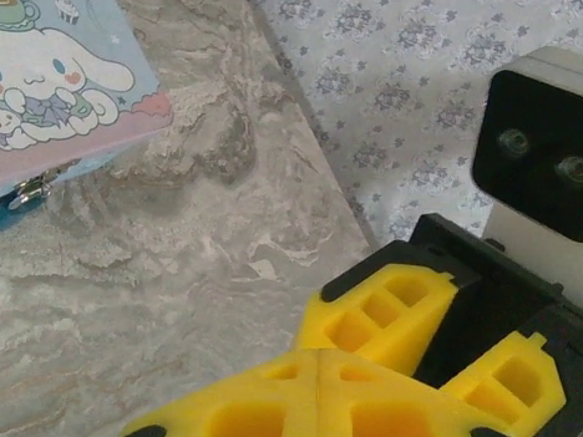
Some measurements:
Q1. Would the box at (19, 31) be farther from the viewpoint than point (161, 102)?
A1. no

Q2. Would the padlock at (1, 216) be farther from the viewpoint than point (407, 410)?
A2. yes

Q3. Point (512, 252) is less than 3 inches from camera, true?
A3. no

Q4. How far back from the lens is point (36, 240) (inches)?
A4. I'd say 11.3 inches.

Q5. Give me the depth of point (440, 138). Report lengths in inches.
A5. Roughly 25.1 inches from the viewpoint.

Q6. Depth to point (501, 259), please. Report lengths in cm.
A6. Depth: 15.1 centimetres.

